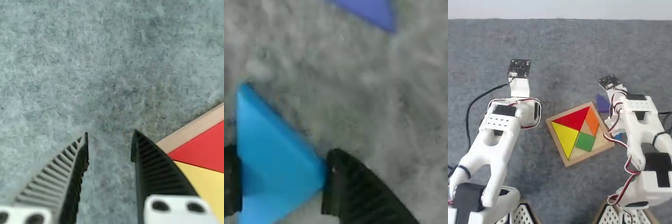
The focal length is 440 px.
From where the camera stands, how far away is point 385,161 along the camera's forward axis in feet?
0.429

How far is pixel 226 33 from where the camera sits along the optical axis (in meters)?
0.109

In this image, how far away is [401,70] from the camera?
119 mm

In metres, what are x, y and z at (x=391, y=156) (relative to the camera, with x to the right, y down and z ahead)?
(0.016, 0.013, 0.130)

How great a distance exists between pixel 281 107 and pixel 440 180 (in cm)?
5.2

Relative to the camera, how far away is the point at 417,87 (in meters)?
0.122

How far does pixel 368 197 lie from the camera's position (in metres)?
0.108

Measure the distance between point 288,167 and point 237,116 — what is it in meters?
0.021

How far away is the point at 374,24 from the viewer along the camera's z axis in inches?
4.34

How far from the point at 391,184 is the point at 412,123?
20 mm

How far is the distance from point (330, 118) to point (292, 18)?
0.100 ft

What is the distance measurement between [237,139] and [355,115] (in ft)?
0.110

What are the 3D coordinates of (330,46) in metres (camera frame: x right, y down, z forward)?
(-0.001, -0.017, 0.114)

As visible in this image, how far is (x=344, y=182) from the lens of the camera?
0.112m

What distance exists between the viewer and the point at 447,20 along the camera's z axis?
115mm

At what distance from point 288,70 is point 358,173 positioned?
33mm

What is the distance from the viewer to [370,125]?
0.411 feet

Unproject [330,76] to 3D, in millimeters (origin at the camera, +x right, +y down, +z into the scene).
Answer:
(-1, -9, 118)

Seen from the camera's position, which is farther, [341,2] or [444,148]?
[444,148]
